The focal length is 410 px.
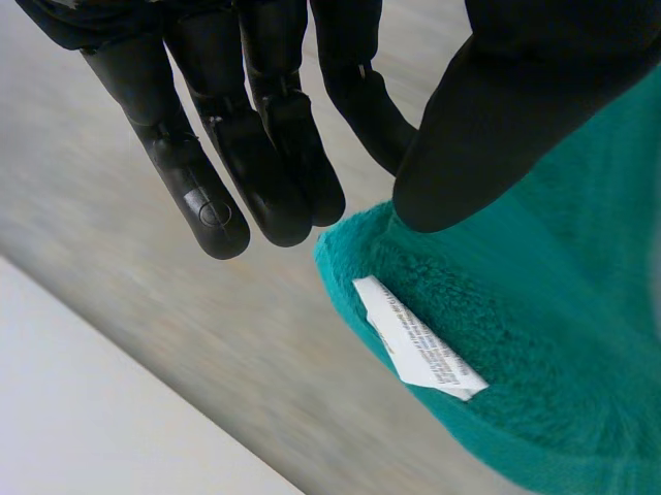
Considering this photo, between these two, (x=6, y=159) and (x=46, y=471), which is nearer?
(x=46, y=471)

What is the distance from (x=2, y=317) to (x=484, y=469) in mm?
749

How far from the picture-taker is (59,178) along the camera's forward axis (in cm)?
70.3

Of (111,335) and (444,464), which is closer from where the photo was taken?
(444,464)

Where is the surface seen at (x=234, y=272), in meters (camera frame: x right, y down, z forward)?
(-0.149, 0.034, 0.627)

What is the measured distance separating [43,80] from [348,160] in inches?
22.86

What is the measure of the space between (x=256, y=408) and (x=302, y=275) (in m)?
0.212

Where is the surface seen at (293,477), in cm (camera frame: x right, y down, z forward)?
(-5.5, 33.2, 58.8)

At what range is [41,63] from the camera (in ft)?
2.372

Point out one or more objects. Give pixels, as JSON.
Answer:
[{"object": "white label", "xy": [419, 340]}]

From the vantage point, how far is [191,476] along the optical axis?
1.791 ft

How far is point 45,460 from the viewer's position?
524 millimetres

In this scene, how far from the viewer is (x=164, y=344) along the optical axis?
64.6 centimetres

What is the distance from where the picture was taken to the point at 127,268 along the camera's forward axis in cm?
66.7

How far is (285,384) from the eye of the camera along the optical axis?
1.966 ft

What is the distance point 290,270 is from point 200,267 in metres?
0.149

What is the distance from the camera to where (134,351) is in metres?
0.653
